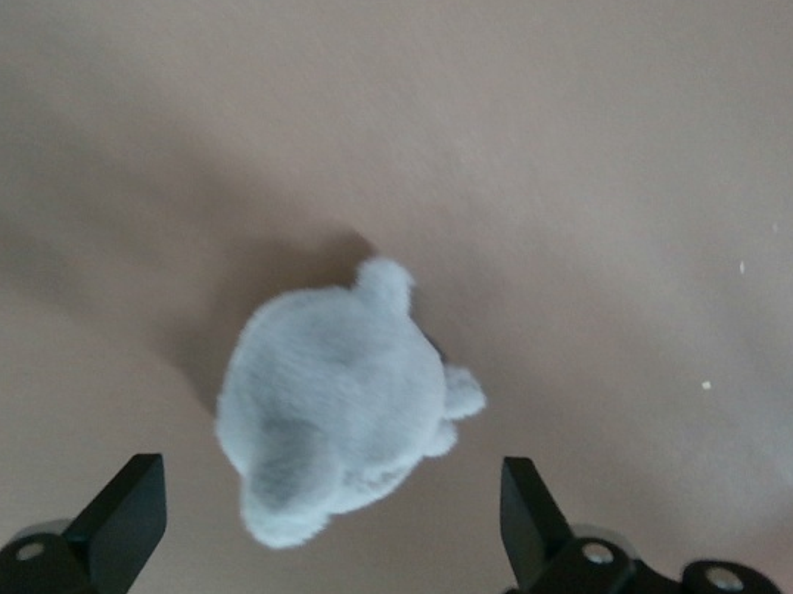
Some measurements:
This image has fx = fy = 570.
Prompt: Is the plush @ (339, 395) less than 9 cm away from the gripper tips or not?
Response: yes

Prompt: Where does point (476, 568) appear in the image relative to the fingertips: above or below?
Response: below

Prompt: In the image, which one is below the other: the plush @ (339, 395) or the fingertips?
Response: the fingertips

